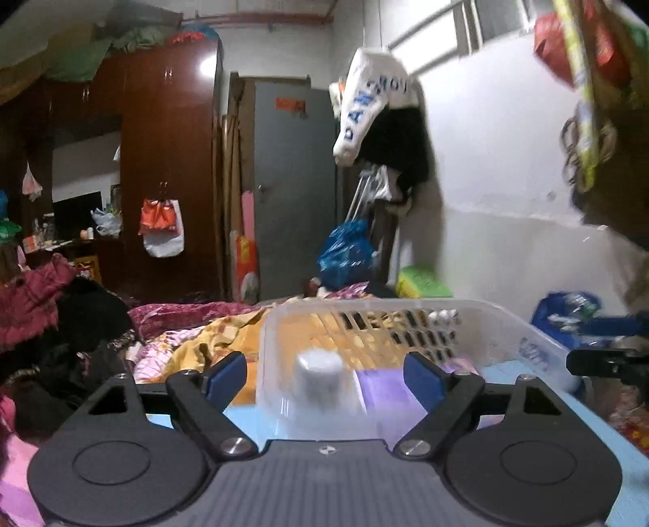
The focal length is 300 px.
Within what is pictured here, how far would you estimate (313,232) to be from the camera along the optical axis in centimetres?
267.9

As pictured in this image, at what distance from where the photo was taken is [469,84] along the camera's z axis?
0.898 meters

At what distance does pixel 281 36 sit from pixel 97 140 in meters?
2.011

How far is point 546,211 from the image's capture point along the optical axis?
0.715 m

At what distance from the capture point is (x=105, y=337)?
0.871 metres

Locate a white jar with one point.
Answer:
(319,381)

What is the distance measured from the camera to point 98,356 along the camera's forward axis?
764mm

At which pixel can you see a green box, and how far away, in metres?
[422, 282], 1.241 metres

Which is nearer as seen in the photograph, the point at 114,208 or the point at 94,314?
the point at 94,314

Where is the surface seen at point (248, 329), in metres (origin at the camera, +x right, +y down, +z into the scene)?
(-0.297, 0.166, 1.140)

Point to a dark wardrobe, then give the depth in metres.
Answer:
(170, 162), 1.896 metres

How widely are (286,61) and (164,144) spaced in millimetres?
1438

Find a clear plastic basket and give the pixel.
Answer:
(503, 324)

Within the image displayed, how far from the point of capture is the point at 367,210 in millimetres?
1812

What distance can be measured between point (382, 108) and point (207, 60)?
5.390 feet

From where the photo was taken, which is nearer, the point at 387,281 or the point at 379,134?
the point at 379,134

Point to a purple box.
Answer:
(385,391)

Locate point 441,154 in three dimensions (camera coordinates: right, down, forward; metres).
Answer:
(0.511, -0.585, 1.180)

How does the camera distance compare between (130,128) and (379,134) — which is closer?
(379,134)

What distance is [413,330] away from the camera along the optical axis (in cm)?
34.9

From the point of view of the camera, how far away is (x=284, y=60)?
7.486ft

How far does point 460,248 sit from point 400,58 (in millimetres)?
1127
